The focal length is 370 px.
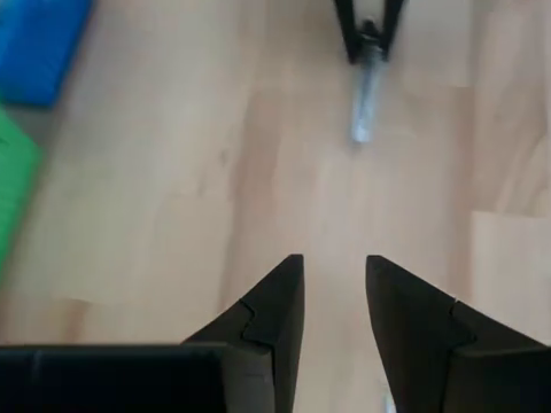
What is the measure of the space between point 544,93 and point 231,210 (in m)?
0.21

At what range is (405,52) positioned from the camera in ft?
0.77

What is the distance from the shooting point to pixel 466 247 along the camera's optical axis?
20.3cm

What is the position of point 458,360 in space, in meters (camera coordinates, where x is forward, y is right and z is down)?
(0.053, 0.027, 0.023)

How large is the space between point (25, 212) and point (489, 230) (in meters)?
0.27

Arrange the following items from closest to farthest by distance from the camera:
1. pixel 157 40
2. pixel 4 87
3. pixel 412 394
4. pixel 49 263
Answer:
pixel 412 394 < pixel 4 87 < pixel 49 263 < pixel 157 40

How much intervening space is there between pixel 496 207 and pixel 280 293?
18.2 cm

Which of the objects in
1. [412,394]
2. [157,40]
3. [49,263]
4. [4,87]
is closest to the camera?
[412,394]

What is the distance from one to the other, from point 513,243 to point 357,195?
0.306 feet

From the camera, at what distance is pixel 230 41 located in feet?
0.80

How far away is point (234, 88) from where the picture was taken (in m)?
0.23

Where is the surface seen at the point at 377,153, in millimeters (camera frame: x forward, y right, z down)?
(219, 61, -32)

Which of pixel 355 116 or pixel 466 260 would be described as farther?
pixel 355 116

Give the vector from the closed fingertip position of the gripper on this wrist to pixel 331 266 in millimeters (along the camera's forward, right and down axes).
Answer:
(98, 13, 14)

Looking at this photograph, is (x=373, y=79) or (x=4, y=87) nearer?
(x=4, y=87)

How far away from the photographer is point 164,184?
224 mm

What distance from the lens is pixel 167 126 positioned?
232mm

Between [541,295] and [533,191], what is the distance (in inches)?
2.38

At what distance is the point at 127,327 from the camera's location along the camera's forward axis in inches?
8.12

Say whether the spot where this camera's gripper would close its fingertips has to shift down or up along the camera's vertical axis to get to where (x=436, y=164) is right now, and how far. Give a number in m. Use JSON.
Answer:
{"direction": "up", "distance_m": 0.045}

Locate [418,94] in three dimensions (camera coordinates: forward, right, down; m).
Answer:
(0.226, 0.089, -0.070)

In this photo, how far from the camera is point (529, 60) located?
227 mm

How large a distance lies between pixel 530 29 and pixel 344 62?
127 mm

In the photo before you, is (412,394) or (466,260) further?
(466,260)

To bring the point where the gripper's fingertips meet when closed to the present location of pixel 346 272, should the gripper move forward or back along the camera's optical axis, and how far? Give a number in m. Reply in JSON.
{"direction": "forward", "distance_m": 0.096}

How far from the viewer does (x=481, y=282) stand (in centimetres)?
19.8

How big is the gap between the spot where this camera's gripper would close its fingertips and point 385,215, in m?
0.11
